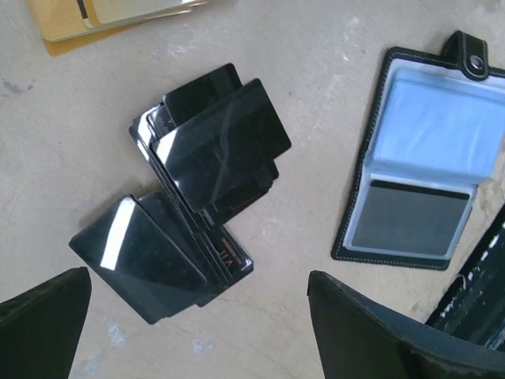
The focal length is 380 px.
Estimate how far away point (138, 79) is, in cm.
24.3
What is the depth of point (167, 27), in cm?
23.6
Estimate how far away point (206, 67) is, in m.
0.246
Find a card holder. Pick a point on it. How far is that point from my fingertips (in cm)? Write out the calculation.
Where the fingertips would meet: pixel (197, 277), depth ~ 14.8 cm
Card holder: pixel (441, 109), depth ~ 26.2 cm
Ahead = object depth - fingertip depth = 26.2 - 14.8 = 11.4 cm
Right of the fingertips ~ 16.4 cm
Down from the fingertips ~ -9.7 cm
Straight-line distance = sqrt(ahead**2 + right**2 + down**2) = sqrt(11.4**2 + 16.4**2 + (-9.7)**2) = 22.2 cm
